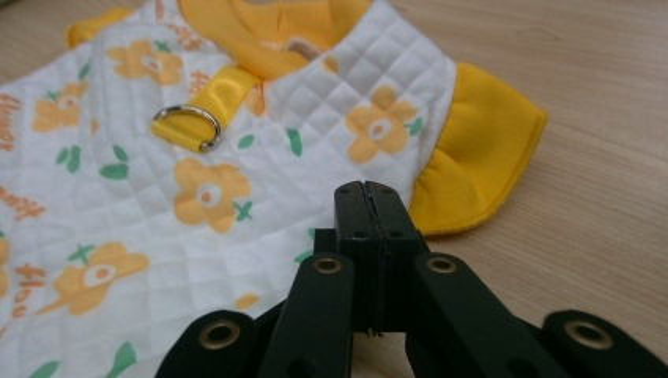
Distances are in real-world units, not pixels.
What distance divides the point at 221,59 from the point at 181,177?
0.074 meters

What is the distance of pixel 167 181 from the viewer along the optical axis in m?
0.114

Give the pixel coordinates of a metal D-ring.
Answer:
(189, 122)

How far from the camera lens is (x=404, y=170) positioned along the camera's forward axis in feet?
0.352

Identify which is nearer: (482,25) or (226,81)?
(226,81)

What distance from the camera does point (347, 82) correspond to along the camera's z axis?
0.137 m

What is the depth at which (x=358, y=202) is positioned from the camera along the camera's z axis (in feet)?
0.298

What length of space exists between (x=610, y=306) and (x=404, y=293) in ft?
0.237

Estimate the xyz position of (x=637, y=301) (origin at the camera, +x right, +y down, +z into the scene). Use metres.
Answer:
(0.091, 0.034, 0.102)

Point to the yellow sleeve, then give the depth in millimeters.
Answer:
[481,148], 125 millimeters

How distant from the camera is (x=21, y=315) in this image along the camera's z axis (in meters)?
0.089

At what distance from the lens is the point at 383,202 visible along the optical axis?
9.0 cm

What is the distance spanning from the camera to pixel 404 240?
0.245ft

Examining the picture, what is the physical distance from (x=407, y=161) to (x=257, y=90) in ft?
0.261

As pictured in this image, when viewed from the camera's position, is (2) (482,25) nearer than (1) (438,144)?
No

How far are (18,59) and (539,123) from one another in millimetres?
285

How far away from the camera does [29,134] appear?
14.8cm

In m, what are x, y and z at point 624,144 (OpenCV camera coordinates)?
(0.116, -0.018, 0.136)

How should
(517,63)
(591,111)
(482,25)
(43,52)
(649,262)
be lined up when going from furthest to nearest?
1. (43,52)
2. (482,25)
3. (517,63)
4. (591,111)
5. (649,262)
